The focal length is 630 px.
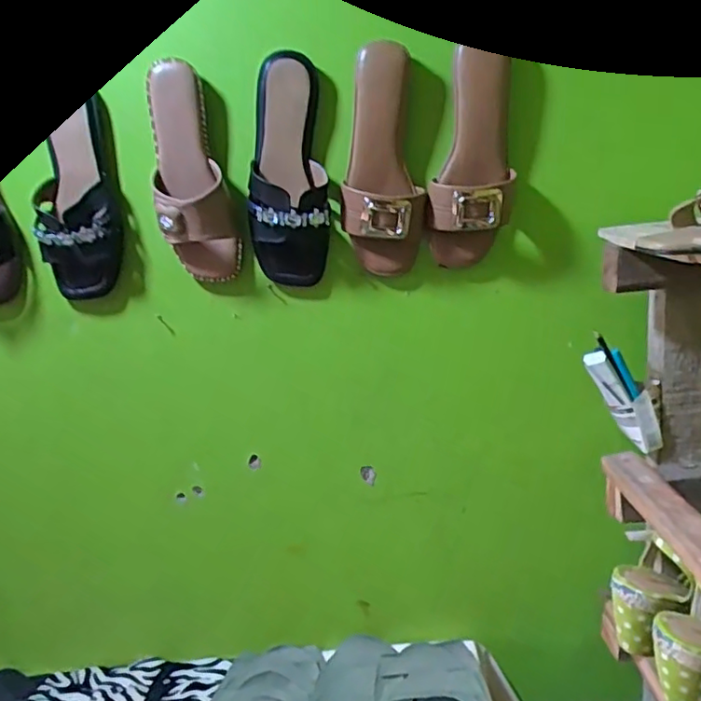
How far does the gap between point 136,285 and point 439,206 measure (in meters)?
0.393

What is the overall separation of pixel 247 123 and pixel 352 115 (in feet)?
0.421

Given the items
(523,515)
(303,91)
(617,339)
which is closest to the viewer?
(303,91)

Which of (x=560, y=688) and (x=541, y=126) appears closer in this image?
(x=541, y=126)

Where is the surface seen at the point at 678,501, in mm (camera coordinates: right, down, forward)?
(332, 154, 637)

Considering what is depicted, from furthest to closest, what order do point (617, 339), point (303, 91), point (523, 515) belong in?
point (523, 515) > point (617, 339) > point (303, 91)

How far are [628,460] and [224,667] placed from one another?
0.627 metres

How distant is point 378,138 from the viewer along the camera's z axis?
0.715 metres

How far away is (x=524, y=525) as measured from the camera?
0.869 meters

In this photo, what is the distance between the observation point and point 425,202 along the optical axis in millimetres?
724

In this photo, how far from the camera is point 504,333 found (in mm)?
799

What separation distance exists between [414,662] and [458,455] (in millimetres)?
294

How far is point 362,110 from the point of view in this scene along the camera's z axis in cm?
71.0

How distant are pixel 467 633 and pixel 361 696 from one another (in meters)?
0.180

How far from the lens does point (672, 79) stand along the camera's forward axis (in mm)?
719

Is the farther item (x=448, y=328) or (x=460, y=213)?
(x=448, y=328)

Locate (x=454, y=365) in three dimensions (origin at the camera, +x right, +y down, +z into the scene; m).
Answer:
(0.135, 0.020, 0.814)

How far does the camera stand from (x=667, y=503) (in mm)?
633

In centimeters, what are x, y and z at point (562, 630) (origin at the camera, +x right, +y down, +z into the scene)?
(30.2, 39.9, 89.5)

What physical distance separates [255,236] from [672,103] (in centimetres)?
51.3

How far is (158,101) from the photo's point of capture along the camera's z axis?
2.442ft

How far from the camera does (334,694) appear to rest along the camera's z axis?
835mm

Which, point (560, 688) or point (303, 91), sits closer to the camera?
point (303, 91)
